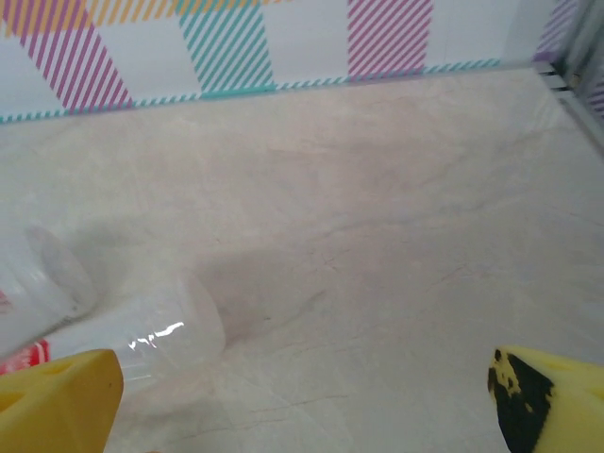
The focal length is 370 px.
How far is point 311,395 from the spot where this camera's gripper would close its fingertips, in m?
0.144

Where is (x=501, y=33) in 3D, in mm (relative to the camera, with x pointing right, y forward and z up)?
(222, 399, 211)

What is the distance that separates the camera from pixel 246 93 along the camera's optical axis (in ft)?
1.459

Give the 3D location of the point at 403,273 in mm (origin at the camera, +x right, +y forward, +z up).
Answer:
(75, 263, -32)

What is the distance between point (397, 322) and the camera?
0.796ft

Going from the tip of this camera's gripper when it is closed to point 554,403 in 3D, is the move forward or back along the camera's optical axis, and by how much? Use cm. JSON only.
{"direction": "back", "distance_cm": 2.2}

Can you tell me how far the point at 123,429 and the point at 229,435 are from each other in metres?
0.066

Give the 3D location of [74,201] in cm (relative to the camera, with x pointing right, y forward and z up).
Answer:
(-20.8, 34.2, 2.4)

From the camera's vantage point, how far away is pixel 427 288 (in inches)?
10.02

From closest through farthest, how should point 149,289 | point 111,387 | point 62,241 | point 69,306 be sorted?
point 111,387
point 69,306
point 149,289
point 62,241

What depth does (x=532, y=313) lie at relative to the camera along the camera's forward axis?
0.236m

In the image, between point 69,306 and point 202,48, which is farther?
point 202,48

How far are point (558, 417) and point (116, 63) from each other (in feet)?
1.572

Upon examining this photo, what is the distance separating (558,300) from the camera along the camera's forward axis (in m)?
0.240

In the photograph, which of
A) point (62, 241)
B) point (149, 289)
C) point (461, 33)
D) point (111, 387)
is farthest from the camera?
point (461, 33)

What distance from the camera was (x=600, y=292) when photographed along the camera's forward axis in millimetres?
240

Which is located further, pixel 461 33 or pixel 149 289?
pixel 461 33

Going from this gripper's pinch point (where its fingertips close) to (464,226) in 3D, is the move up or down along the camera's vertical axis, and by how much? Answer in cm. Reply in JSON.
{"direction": "up", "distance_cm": 3.6}

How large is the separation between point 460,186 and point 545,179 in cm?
6.9

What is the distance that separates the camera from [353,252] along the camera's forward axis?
278 millimetres

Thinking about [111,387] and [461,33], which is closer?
[111,387]

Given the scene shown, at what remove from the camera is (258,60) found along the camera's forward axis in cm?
41.6

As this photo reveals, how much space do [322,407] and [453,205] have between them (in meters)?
0.182

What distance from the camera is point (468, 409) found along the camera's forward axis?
0.208 meters

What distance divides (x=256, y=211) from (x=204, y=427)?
162mm

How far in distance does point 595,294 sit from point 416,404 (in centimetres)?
14.1

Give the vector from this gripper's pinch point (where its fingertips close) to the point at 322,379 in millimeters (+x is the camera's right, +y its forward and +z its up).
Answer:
(14, 133, -58)
